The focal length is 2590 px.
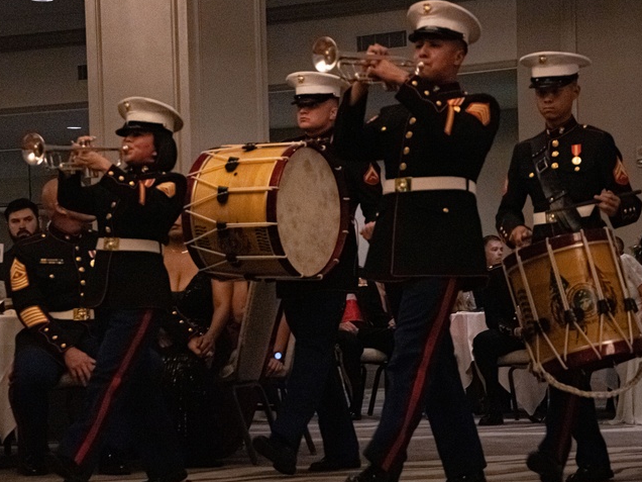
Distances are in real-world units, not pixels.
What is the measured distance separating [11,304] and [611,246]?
4.46 meters

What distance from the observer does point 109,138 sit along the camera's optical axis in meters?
13.4

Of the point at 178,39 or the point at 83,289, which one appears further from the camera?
the point at 178,39

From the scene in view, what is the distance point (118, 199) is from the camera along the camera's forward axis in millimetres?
8650

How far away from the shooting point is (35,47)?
25957mm

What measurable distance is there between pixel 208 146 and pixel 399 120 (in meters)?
5.48

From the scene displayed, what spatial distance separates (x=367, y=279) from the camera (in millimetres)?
7847

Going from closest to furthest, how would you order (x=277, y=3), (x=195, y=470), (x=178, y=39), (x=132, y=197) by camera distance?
(x=132, y=197) < (x=195, y=470) < (x=178, y=39) < (x=277, y=3)

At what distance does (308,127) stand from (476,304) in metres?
7.72

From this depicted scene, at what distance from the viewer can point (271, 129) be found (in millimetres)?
31179

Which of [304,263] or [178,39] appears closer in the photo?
[304,263]

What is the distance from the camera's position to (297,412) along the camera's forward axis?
926 centimetres

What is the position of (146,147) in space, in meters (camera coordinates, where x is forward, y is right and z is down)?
(9.02, -0.61, -0.33)

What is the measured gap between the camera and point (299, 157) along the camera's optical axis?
890 cm

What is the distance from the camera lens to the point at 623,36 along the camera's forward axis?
69.2ft

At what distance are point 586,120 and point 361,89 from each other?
1418 cm

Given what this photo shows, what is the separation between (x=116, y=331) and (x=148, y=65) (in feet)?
16.0

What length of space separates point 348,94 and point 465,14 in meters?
0.42

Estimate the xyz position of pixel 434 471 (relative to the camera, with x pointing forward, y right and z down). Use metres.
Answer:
(9.70, 0.43, 0.86)

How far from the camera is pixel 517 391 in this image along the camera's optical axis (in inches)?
625

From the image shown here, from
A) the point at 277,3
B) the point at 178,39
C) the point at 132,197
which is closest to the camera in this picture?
the point at 132,197

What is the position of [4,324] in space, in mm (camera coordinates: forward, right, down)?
(10866, -1327, 352)

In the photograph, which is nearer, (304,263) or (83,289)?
(304,263)
